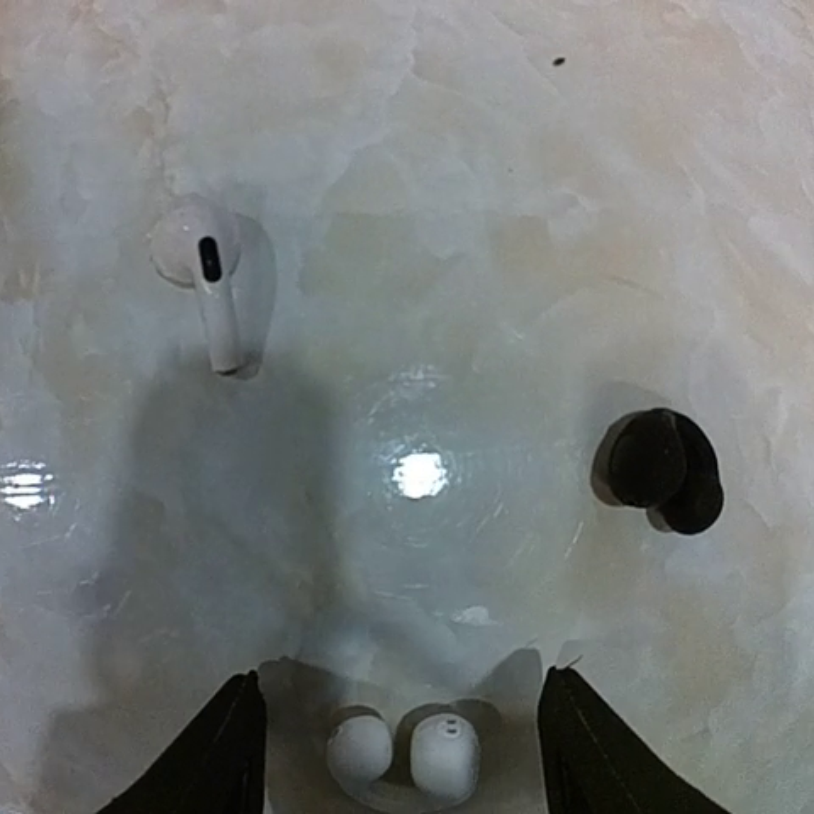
[request] If the photo is flipped horizontally, on which side of the white stemmed earbud at (211, 282) would the black bud at (660, 470) appear: left or right?
A. left B. right
[reply] A. left
[request] Does dragging the black bud at (660, 470) leftward take it away from the middle of the image?
A. yes B. no
[reply] B. no
